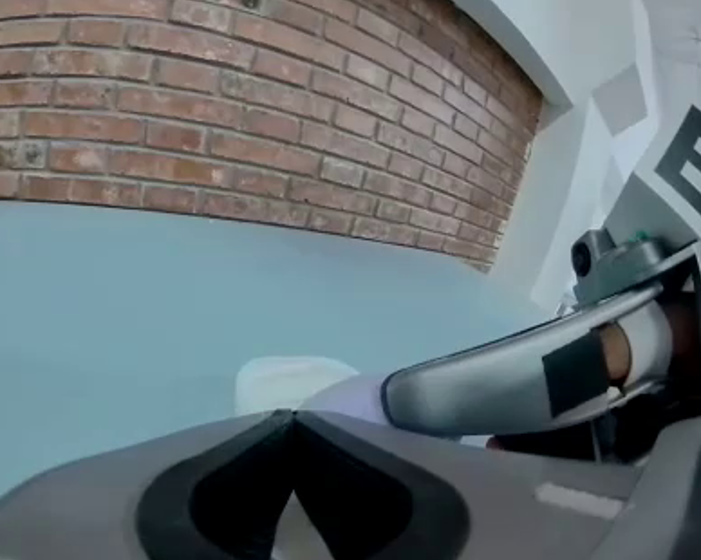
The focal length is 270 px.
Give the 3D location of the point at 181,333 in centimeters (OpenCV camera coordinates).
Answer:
(-12.1, 4.0, 17.0)

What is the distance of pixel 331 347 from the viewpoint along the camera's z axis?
8.77 inches

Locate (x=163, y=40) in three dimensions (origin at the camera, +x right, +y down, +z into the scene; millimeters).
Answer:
(-295, -424, 303)

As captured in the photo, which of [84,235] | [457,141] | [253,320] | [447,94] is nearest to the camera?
[253,320]

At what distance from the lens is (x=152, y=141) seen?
370 millimetres

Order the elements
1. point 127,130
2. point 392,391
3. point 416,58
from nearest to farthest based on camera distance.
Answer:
point 392,391 < point 127,130 < point 416,58

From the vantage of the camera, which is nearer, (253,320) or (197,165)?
(253,320)

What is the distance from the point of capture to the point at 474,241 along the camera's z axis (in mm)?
967

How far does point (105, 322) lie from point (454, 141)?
867mm

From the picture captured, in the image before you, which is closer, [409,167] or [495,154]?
[409,167]

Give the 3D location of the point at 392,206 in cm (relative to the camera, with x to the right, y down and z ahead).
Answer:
(11.4, -19.1, 71.4)

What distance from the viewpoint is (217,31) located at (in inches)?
13.62

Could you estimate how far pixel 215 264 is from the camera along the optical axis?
0.969 ft

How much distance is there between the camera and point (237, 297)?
245mm

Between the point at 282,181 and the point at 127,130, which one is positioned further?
the point at 282,181

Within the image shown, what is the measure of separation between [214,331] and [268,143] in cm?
43.7

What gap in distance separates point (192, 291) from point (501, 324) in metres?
0.438

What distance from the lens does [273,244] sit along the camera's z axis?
442mm

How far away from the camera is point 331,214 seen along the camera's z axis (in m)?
0.630

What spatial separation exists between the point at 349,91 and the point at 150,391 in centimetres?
63.4

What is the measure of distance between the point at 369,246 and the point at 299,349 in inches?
18.57

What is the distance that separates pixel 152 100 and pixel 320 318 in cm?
47.5

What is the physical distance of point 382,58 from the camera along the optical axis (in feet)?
1.733
